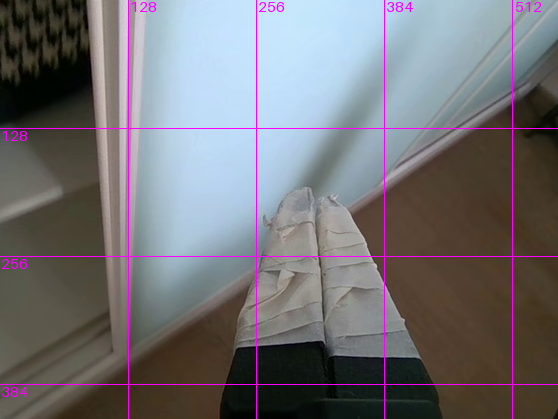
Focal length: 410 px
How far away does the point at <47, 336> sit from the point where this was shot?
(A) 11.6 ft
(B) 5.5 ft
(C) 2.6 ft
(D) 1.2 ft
C
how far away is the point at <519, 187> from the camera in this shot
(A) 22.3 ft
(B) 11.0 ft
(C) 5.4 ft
C
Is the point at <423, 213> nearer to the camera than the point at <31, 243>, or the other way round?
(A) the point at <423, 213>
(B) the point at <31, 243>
B
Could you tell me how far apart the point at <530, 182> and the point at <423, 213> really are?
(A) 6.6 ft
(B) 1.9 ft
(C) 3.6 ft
B
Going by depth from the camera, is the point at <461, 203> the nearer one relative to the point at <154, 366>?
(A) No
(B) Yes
A
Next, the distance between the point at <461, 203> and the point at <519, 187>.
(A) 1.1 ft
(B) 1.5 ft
A
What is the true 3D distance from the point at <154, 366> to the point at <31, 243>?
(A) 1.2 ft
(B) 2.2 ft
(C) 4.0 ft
A
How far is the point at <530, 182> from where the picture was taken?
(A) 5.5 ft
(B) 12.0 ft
A
